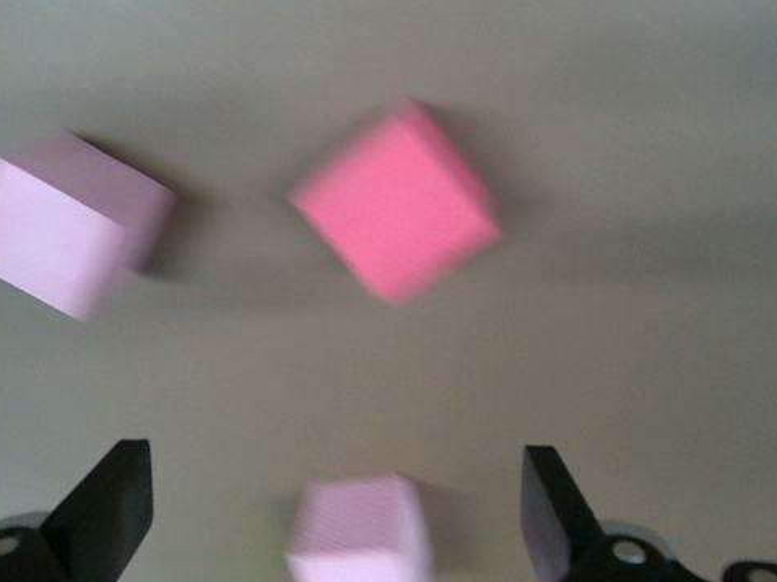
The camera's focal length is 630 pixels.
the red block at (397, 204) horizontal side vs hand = right
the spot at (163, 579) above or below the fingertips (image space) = below
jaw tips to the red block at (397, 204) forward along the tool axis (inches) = 4.3
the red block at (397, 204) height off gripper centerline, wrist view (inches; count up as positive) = 2.6
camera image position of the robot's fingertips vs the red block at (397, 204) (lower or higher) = lower
